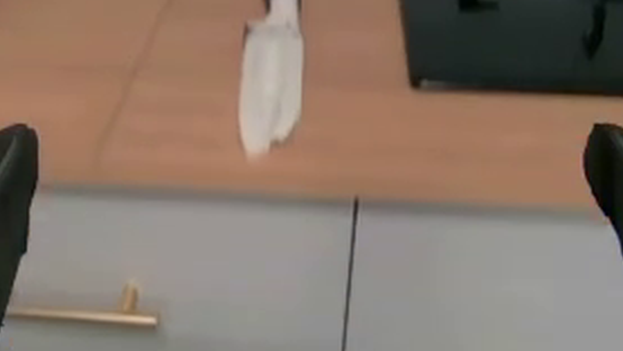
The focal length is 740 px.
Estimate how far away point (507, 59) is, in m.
0.521
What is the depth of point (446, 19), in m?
0.572
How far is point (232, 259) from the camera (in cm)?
48.6
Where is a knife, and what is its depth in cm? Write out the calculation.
Pixel: (271, 79)
Opposite edges: (241, 55), (301, 59)
Size in pixels = √((301 − 241)² + (59 − 55)²) = 60 px
True size ≈ 4.2 cm
Depth = focal length × true size ÷ size in pixels = 740 × 4.2 ÷ 60 = 51.8 cm
